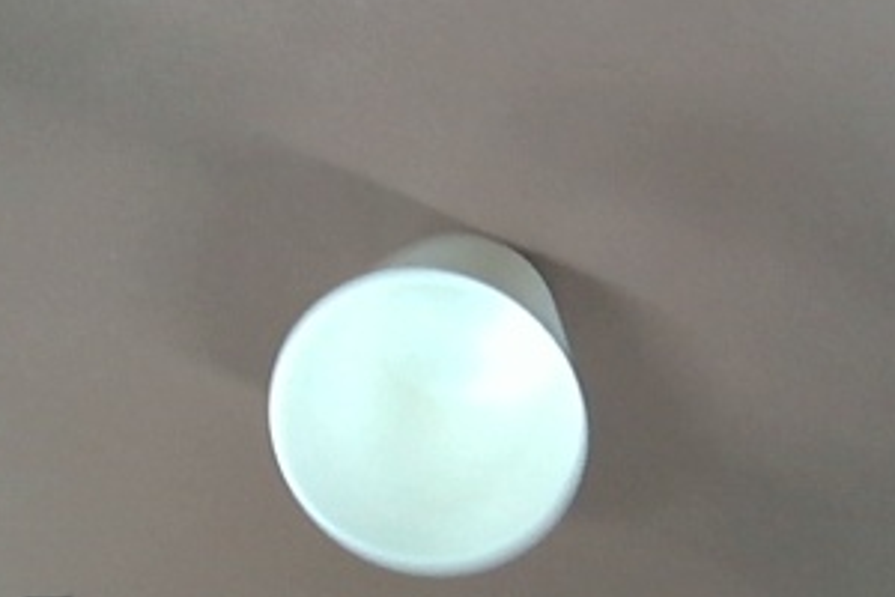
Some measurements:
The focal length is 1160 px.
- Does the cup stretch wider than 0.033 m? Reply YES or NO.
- YES.
